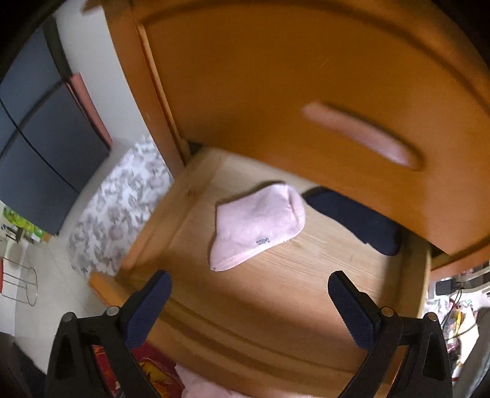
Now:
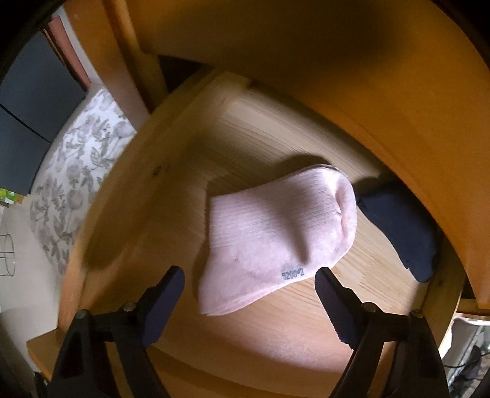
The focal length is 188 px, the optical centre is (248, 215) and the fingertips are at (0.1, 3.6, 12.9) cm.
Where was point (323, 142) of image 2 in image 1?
[280, 172]
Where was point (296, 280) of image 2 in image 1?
[267, 246]
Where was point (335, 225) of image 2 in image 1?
[286, 213]
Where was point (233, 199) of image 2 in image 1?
[228, 205]
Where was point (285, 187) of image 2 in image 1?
[255, 197]
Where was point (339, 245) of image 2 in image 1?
[294, 227]
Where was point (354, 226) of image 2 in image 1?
[302, 214]
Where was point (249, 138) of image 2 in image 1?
[236, 176]
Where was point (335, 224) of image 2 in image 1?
[286, 212]
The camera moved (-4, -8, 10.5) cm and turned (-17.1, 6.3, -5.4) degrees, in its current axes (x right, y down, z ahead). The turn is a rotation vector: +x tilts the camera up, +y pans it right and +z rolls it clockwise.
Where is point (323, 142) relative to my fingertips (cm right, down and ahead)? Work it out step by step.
Same point in image 1: (280, 172)
Lens distortion: too large to triangulate
Depth ≈ 16.3 cm
Right of the camera ≈ 7.4 cm
Down from the camera ≈ -7.1 cm
From the fingertips = (right, down, depth) − fingertips = (7.4, -7.1, 16.3) − (0.1, 3.6, 12.9) = (7.3, -10.7, 3.4) cm
Between the fingers? no
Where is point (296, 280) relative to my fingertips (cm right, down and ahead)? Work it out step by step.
Same point in image 1: (267, 246)
Lens distortion: small
With the camera's turn undone = (267, 246) rotated by (17.1, -6.3, 5.4) degrees = (246, 190)
Disparity in y = 190 − 280 = -90 px
Pixels from centre = 190 − 215 = -25 px
Depth = (focal length × move down − pixels from centre × move ahead) ÷ disparity = (188 × (-8) − (-25) × 10.5) ÷ (-90) = (-1504 − (-262.5)) ÷ (-90) = -1241.5 ÷ (-90) = 13.8 cm
Right of the camera ≈ 3.8 cm
Down from the camera ≈ 5.1 cm
From the fingertips = (right, down, depth) − fingertips = (3.8, 5.1, 13.8) − (0.1, 3.6, 12.9) = (3.7, 1.5, 0.9) cm
Between the fingers? maybe
